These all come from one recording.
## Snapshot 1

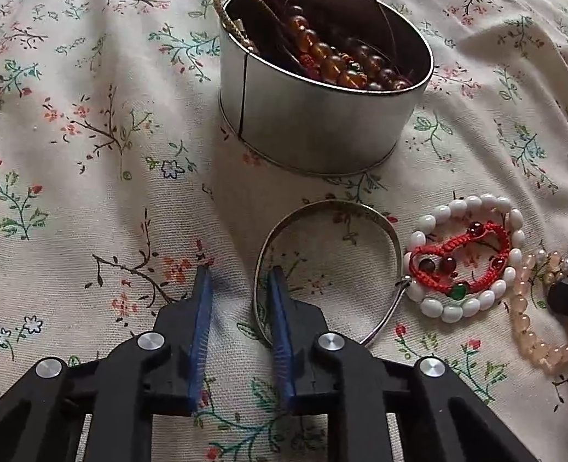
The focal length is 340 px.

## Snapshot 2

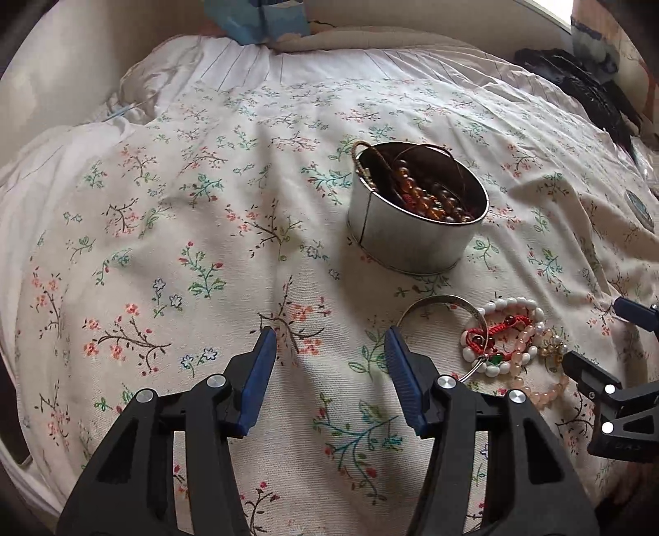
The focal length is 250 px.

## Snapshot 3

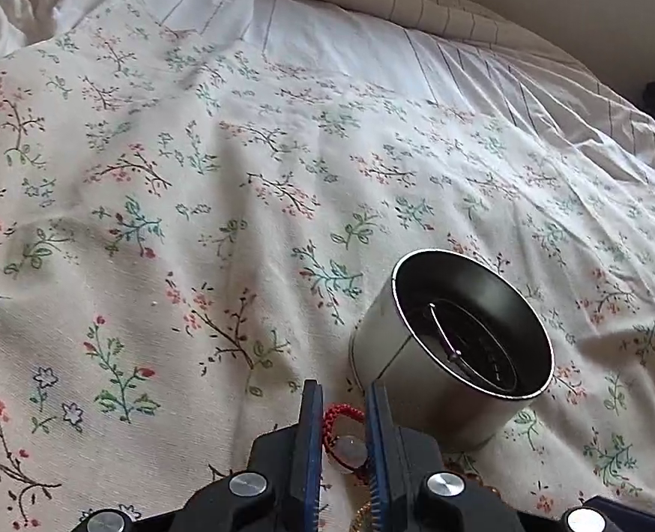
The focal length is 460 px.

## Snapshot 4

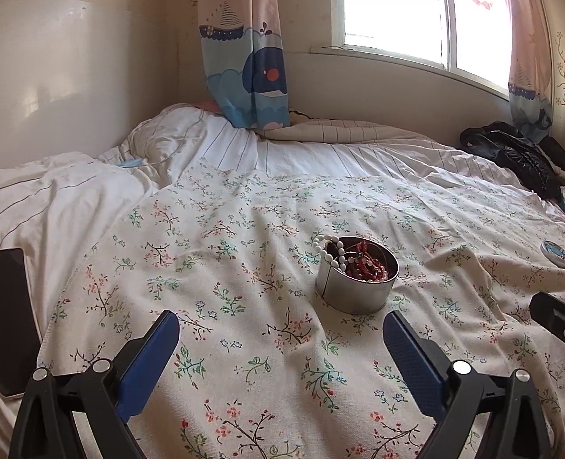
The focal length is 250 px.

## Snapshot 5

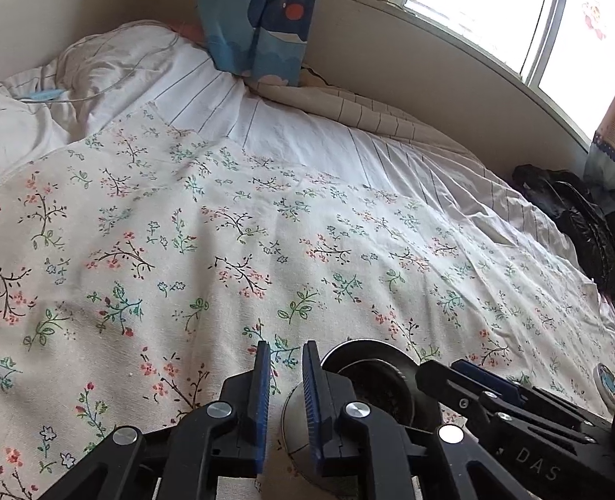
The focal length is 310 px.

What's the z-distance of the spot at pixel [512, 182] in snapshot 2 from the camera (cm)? The range from the camera to the spot at pixel [512, 182] in snapshot 2 is 21.1 centimeters.
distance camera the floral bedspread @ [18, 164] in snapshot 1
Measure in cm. The floral bedspread @ [18, 164] in snapshot 1 sits 13.3 centimeters from the camera.
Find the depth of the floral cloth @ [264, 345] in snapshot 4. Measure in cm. The distance between the lens and the floral cloth @ [264, 345] in snapshot 4 is 23.6 centimeters.
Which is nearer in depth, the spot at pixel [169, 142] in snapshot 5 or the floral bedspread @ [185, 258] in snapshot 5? From the camera's viewpoint, the closer of the spot at pixel [169, 142] in snapshot 5 and the floral bedspread @ [185, 258] in snapshot 5 is the floral bedspread @ [185, 258] in snapshot 5.
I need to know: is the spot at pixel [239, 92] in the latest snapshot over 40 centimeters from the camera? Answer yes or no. yes
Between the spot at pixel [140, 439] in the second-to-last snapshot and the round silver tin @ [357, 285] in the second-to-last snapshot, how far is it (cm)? The segment joining the round silver tin @ [357, 285] in the second-to-last snapshot and the spot at pixel [140, 439] in the second-to-last snapshot has a length of 25.1 centimeters.
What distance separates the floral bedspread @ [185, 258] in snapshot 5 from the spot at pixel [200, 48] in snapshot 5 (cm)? In the real scene, the floral bedspread @ [185, 258] in snapshot 5 and the spot at pixel [200, 48] in snapshot 5 are separated by 65.9 centimeters, point to point.
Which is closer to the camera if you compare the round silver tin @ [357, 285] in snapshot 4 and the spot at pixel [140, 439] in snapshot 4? The round silver tin @ [357, 285] in snapshot 4 and the spot at pixel [140, 439] in snapshot 4 differ in depth, and the closer of them is the spot at pixel [140, 439] in snapshot 4.
